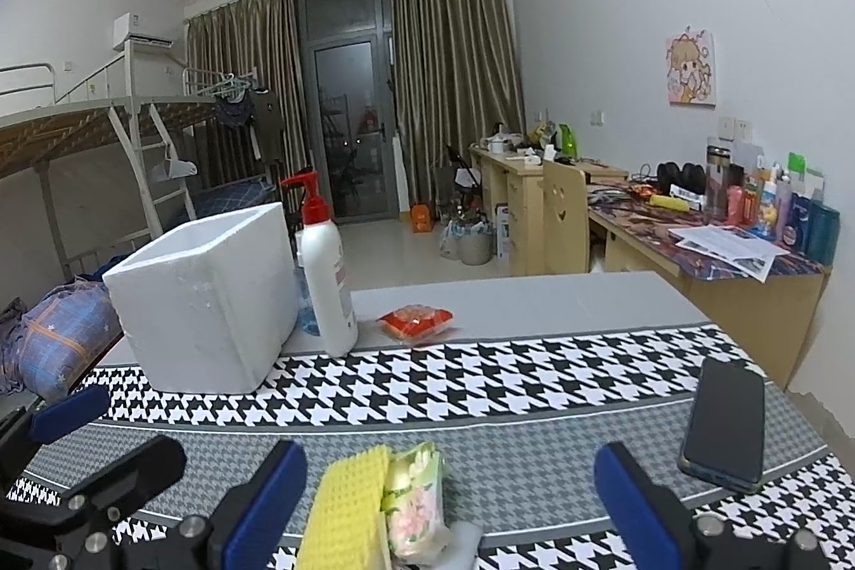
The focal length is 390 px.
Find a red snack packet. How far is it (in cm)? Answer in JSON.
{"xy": [411, 324], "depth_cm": 42.5}
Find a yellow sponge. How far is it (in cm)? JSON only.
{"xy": [338, 542], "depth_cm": 19.4}
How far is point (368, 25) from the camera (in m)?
2.875
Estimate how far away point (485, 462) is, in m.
0.282
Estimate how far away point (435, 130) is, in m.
3.330
